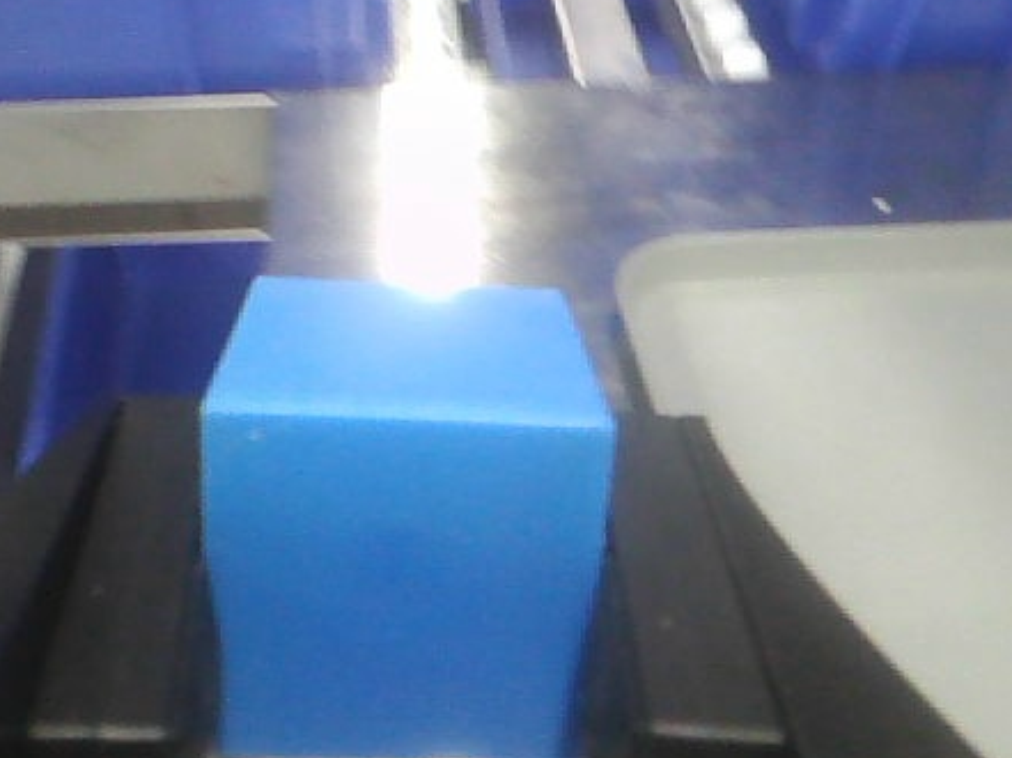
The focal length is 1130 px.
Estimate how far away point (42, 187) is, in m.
0.57
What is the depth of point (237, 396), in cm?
9.8
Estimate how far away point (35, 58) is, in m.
0.54
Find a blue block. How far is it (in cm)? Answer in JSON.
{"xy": [411, 449], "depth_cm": 9.6}
